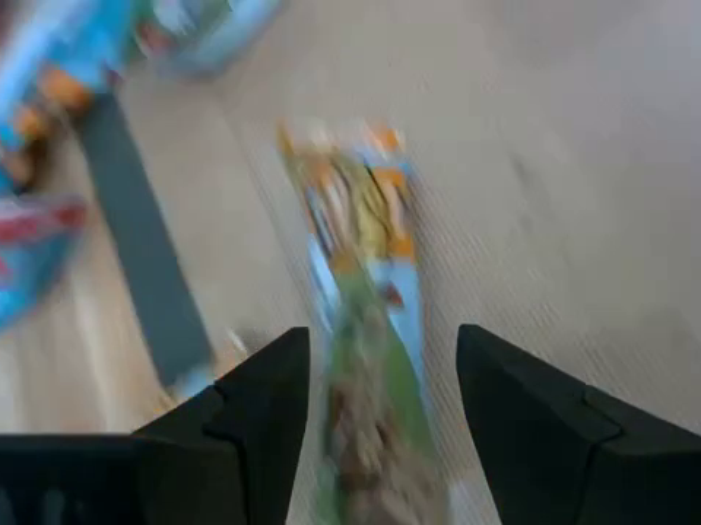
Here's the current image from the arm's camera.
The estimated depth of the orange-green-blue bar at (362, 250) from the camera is 12 cm.
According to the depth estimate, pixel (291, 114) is 17 cm from the camera.
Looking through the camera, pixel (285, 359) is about 8 cm away.
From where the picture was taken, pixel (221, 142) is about 17 cm away.
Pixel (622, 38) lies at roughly 13 cm from the camera.
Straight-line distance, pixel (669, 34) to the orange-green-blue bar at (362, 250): 10 cm.
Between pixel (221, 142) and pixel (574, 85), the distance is 12 cm.
